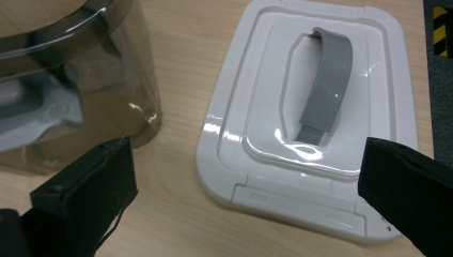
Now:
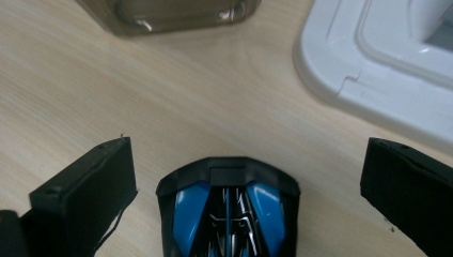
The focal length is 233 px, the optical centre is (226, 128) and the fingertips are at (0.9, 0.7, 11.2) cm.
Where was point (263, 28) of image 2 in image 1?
[168, 143]
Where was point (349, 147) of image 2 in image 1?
[249, 246]
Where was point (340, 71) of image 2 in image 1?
[229, 180]
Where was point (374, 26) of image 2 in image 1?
[255, 131]
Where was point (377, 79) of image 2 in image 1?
[263, 180]
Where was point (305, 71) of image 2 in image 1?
[202, 184]
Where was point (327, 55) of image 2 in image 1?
[218, 166]
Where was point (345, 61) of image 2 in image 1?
[233, 171]
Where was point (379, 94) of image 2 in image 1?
[267, 195]
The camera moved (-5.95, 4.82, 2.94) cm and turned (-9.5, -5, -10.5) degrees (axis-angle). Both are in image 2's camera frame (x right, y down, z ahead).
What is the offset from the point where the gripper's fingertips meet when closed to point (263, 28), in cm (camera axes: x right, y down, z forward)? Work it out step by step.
Same point in image 1: (168, 143)
Lens distortion: small
With the camera's turn undone = (168, 143) rotated by (9.5, 5, 10.5) degrees = (191, 96)
Parallax in x = 191 - 263 = -72 px
Pixels from centre = 191 - 226 = -35 px
Depth = (focal length * move right - pixels from centre * move ahead) / parallax = (233 * (-5.95) - (-35) * 2.94) / (-72) = (-1386.35 - (-102.9)) / (-72) = -1283.45 / (-72) = 17.8 cm
Right of the camera = (x - centre x) * depth / focal length = (263 - 226) * 17.8 / 233 = 2.8 cm
Down from the camera = (y - centre y) * depth / focal length = (28 - 128) * 17.8 / 233 = -7.6 cm
Offset = (right, down, depth) - fingertips = (2.8, -7.6, 17.8) - (0.9, 0.7, 11.2) = (1.9, -8.3, 6.6) cm
Is that point where the fingertips would close? no
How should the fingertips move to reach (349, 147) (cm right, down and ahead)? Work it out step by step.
Same point in image 1: (249, 246)
Lens distortion: small
With the camera's turn undone = (249, 246) rotated by (9.5, 5, 10.5) degrees = (250, 206)
Parallax in x = 250 - 349 = -99 px
Pixels from centre = 250 - 226 = 24 px
Depth = (focal length * move right - pixels from centre * move ahead) / parallax = (233 * (-5.95) - 24 * 2.94) / (-99) = (-1386.35 - 70.56) / (-99) = -1456.91 / (-99) = 14.7 cm
Right of the camera = (x - centre x) * depth / focal length = (349 - 226) * 14.7 / 233 = 7.8 cm
Down from the camera = (y - centre y) * depth / focal length = (147 - 128) * 14.7 / 233 = 1.2 cm
Offset = (right, down, depth) - fingertips = (7.8, 1.2, 14.7) - (0.9, 0.7, 11.2) = (6.9, 0.5, 3.5) cm
Is that point where the fingertips would close? no
